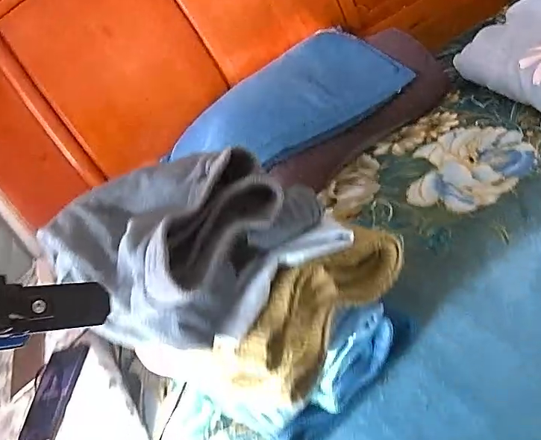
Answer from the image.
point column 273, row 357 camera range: 44.4 centimeters
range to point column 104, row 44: 83.8 centimeters
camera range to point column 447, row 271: 65.1 centimeters
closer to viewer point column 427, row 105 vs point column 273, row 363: Point column 273, row 363
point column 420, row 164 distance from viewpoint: 85.5 centimeters
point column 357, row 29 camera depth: 100.9 centimeters
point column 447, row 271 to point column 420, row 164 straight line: 25.3 centimeters
